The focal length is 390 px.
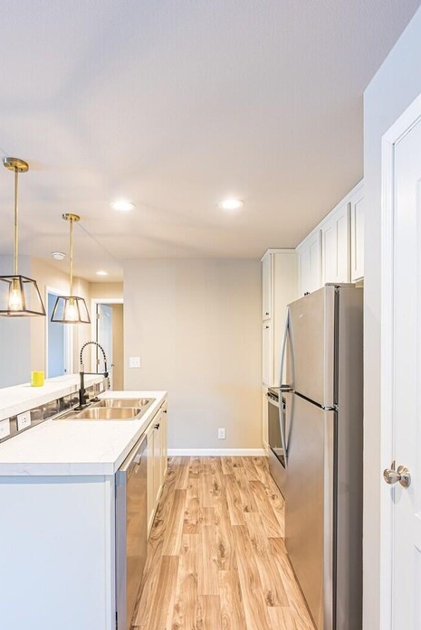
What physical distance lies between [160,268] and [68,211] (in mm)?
1713

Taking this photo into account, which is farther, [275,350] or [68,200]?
[275,350]

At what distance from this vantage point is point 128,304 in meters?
4.64

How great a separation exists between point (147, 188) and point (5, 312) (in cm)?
118

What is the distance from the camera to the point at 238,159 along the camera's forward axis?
7.40ft

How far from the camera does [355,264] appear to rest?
102 inches

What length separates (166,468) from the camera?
355 centimetres

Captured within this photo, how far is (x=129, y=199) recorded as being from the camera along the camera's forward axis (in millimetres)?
2838

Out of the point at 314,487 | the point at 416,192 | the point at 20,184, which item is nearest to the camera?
the point at 416,192

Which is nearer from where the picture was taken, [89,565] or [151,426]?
[89,565]

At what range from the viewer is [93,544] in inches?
57.9

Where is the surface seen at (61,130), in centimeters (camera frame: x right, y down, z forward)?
(-72, -88, 195)

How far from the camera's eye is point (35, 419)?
7.25ft

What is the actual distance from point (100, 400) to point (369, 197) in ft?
8.00

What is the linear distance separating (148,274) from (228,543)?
3.08 metres

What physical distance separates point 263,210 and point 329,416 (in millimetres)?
1842

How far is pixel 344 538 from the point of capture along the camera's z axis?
64.8 inches

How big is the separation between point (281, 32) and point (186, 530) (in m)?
2.81

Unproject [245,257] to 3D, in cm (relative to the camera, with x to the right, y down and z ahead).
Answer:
(40, -65, 462)

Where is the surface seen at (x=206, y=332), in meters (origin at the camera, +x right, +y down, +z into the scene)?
(-0.05, 0.22, 4.65)

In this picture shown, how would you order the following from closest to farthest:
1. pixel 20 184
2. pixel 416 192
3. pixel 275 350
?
1. pixel 416 192
2. pixel 20 184
3. pixel 275 350

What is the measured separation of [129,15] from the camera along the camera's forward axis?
1.30 meters

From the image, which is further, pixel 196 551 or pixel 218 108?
pixel 196 551
